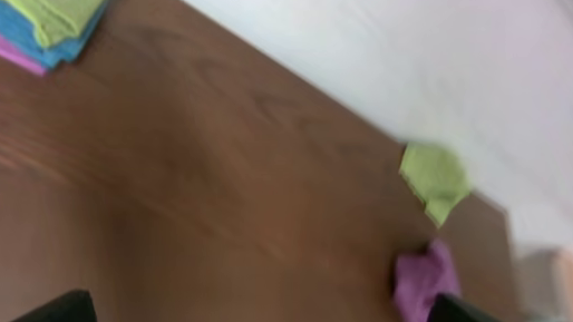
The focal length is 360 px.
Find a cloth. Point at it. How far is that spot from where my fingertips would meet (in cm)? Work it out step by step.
Where the fingertips would meet: at (254, 310), depth ≈ 9.5 cm
Cloth: at (431, 171), depth ≈ 80.0 cm
Forward = object depth − fingertip depth = 80.0 − 9.5 = 70.5 cm
Right of the fingertips ≈ 38.6 cm
Down from the fingertips ≈ -5.9 cm
Distance = √(forward² + right² + down²) = √(70.5² + 38.6² + (-5.9)²) = 80.6 cm
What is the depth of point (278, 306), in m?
0.516
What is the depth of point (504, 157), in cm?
83.0
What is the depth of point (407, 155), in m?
0.805
